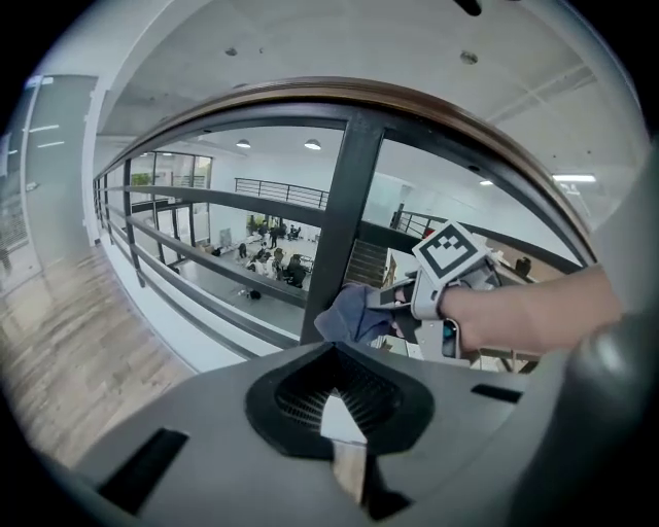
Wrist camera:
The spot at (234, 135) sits 4.35 metres from the camera.
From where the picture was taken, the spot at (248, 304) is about 4.65 metres away.
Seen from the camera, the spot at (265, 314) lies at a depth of 4.48 metres.
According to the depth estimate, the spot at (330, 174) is 5.94 metres from the camera.
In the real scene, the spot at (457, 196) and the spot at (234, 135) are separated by 9.07 metres, point to point.
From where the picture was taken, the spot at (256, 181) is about 6.52 metres away.
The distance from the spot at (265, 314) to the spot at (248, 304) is 0.73 metres.
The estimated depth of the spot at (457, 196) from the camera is 4.90 metres.
